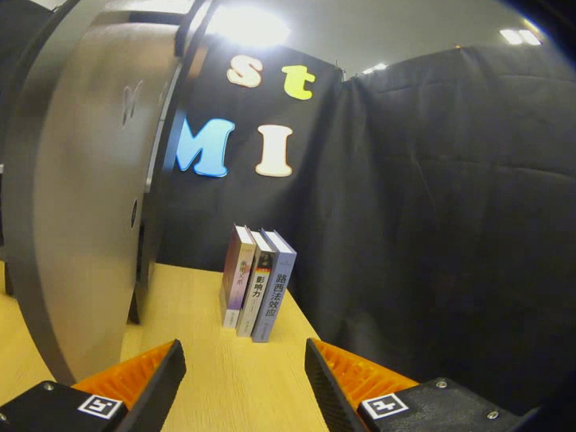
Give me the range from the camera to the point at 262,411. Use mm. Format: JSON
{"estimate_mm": 309}

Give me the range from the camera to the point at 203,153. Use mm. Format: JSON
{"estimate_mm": 940}

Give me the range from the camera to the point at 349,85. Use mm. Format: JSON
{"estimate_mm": 1224}

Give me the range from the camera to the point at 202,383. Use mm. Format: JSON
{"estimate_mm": 340}

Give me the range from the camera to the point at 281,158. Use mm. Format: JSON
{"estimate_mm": 1101}

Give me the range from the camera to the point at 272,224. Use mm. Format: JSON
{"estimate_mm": 1058}

